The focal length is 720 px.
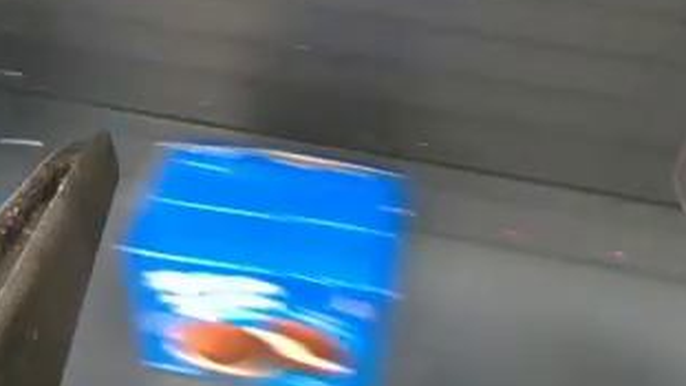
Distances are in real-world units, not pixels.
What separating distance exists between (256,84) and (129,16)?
0.258 feet

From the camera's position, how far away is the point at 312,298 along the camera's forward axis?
311 millimetres

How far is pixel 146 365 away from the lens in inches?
14.44

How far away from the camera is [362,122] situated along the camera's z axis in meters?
0.41

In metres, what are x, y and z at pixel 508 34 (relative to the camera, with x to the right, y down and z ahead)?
(0.083, -0.079, 0.363)

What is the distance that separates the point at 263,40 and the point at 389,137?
9.0 centimetres

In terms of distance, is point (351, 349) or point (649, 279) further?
point (649, 279)

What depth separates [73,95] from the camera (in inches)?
17.44

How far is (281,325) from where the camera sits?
327 millimetres

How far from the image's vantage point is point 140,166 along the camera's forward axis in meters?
0.46

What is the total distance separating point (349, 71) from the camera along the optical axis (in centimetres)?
39.5

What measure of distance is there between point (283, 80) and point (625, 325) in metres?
0.24

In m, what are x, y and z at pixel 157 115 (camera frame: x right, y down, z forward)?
(-0.112, -0.047, 0.442)

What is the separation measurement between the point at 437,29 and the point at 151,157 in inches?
7.92

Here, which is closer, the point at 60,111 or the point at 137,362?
the point at 137,362

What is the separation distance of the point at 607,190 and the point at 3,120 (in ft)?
1.24

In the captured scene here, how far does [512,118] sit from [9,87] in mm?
305

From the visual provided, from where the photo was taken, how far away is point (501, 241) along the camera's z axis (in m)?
0.45

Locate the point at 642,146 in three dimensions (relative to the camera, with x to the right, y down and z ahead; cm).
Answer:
(16.3, -2.5, 39.2)

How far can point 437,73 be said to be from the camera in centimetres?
38.5
